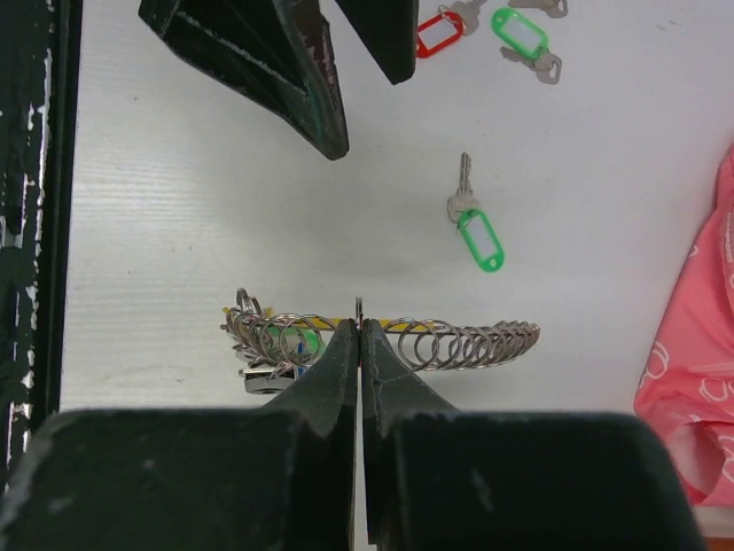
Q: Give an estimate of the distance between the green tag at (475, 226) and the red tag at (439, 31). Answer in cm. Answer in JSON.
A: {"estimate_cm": 14.7}
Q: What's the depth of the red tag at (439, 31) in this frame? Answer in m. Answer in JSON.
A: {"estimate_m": 0.327}
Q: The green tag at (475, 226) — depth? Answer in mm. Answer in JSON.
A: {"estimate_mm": 319}
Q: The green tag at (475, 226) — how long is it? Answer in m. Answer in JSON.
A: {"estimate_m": 0.047}
